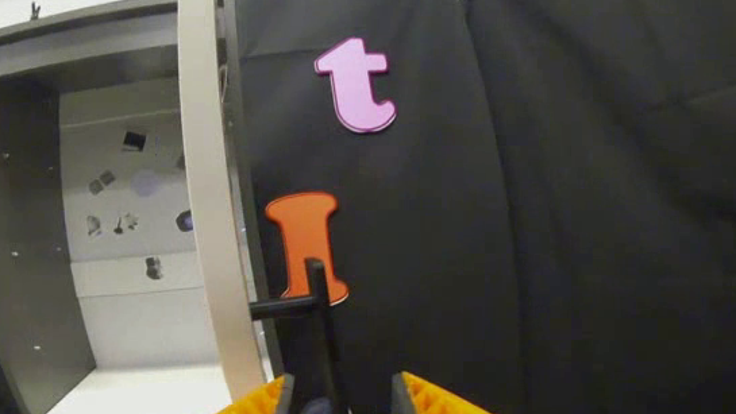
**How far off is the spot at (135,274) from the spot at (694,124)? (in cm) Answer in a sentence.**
The spot at (694,124) and the spot at (135,274) are 105 cm apart.

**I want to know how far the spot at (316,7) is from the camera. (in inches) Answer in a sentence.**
The depth of the spot at (316,7) is 40 in.

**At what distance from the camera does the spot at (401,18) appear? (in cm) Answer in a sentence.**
The spot at (401,18) has a depth from the camera of 107 cm.

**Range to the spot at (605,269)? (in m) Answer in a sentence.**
The distance from the camera to the spot at (605,269) is 0.87 m.

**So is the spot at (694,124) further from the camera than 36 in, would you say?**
no

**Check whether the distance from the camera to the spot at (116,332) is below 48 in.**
yes

